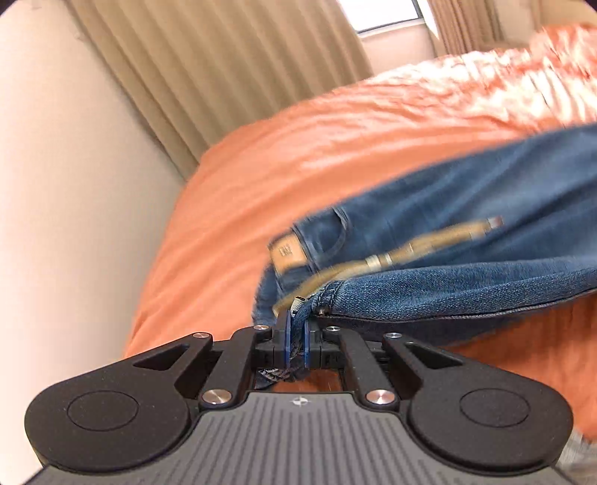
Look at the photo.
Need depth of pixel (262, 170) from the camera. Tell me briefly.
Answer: Somewhere near 67.0 centimetres.
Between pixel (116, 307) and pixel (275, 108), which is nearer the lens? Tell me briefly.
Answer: That's pixel (116, 307).
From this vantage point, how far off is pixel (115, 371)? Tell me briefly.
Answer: Maybe 6.1 centimetres.
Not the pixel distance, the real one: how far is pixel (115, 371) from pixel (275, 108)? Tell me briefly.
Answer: Looks like 168.4 centimetres.
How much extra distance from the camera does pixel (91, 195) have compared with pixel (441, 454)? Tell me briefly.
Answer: The gap is 91.7 centimetres.
